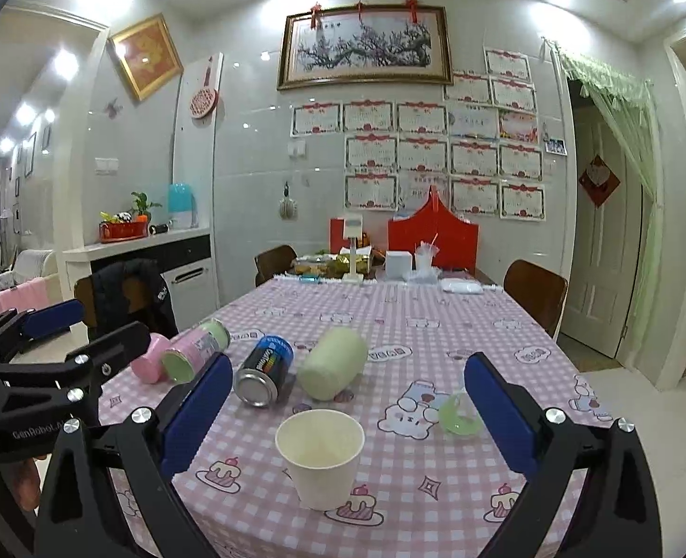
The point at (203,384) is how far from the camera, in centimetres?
9
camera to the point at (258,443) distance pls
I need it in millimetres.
297
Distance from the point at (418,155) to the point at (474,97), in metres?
0.46
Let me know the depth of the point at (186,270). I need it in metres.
1.46
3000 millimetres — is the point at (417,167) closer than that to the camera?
yes
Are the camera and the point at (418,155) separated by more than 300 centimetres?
no
